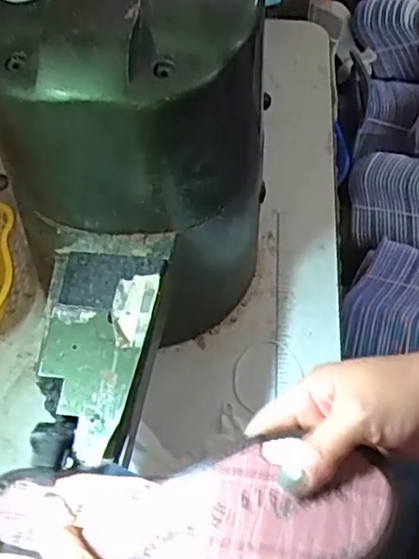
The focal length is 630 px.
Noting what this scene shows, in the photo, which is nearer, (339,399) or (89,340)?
(339,399)

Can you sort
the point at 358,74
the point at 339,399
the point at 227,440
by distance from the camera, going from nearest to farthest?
the point at 339,399
the point at 227,440
the point at 358,74

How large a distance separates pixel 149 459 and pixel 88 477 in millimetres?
193

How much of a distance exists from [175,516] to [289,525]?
0.063 meters

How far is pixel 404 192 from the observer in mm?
1329

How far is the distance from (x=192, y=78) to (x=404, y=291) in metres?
0.887

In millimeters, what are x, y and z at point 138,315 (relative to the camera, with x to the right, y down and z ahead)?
(-50, 26, 440)

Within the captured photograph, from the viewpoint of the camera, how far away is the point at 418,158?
1360 millimetres

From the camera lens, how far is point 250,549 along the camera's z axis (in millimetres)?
326

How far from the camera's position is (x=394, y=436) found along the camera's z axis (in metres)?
0.334

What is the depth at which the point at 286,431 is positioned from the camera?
365 mm

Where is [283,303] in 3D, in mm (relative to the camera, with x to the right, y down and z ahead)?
(77, 25, 659)

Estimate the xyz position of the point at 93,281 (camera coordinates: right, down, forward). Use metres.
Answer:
(-0.084, 0.001, 0.454)

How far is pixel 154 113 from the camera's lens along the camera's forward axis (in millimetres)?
377

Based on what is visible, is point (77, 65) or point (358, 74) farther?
point (358, 74)

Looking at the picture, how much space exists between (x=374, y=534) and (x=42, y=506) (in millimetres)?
190

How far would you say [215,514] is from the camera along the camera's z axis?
0.339 meters

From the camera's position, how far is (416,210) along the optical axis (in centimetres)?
130.4

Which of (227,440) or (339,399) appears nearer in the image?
(339,399)

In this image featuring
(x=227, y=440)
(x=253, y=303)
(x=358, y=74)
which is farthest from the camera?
(x=358, y=74)

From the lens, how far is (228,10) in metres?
0.409

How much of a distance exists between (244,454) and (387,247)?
927 millimetres

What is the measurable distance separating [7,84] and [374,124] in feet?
4.097
